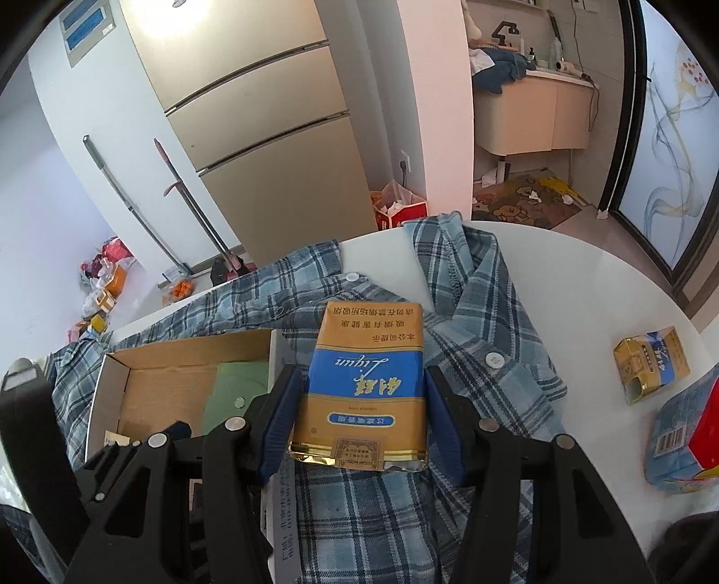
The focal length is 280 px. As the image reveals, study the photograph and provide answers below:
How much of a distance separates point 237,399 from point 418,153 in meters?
1.09

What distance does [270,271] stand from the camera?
0.30 m

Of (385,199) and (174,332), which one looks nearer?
(174,332)

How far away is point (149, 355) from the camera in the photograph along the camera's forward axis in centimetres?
22.1

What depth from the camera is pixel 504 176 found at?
1468 millimetres

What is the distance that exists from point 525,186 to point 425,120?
3.398ft

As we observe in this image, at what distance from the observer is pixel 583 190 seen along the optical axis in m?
1.26

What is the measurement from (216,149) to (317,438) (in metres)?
0.90

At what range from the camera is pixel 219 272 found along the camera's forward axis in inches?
60.16

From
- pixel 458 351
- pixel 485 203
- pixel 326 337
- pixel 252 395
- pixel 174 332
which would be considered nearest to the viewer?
pixel 326 337

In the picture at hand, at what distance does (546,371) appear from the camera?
14.1cm

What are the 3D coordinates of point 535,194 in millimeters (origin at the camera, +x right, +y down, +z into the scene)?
(1111, -663, 1379)

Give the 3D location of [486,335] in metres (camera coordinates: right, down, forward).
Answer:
(0.089, 0.025, 0.177)

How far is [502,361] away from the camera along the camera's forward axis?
15.2cm

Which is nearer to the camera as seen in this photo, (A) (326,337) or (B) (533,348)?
(A) (326,337)

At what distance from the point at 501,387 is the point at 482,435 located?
0.09m

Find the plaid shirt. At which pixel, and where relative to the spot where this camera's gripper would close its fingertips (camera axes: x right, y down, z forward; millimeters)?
[494, 360], offset (84, 1, 25)

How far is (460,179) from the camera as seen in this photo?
3.498ft
